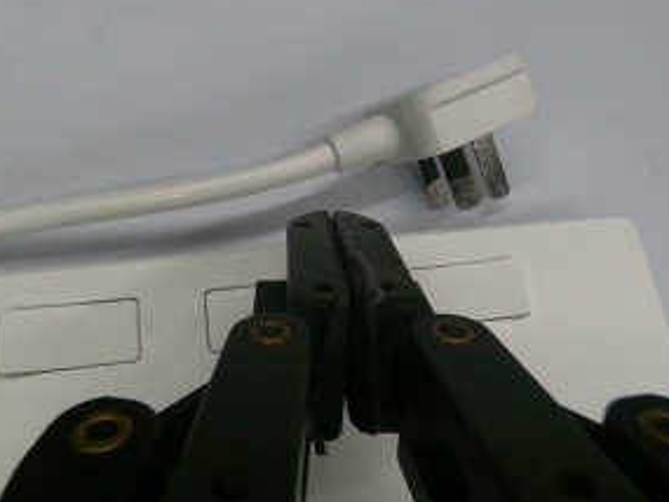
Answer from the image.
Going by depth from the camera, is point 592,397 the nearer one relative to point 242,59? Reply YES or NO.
YES.
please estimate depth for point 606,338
12.2 centimeters.
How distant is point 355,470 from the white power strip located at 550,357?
5.1 centimeters.
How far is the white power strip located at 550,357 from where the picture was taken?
11.9 centimeters.
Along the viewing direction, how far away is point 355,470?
10.6 centimeters.
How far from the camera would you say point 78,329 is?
10.5 centimeters.
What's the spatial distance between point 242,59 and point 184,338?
9.4 centimeters.
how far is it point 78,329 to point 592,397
11.4 centimeters.
